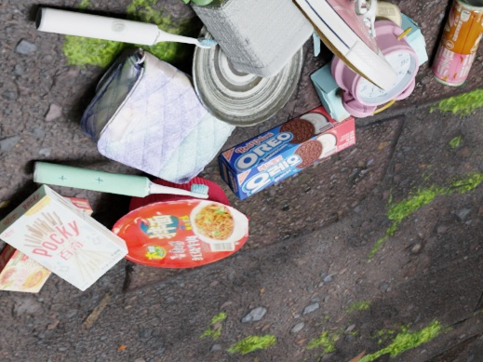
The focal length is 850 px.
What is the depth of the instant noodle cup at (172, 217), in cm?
119.4
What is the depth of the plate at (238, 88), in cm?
111.1
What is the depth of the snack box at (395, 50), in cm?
126.5
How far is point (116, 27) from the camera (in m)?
0.98
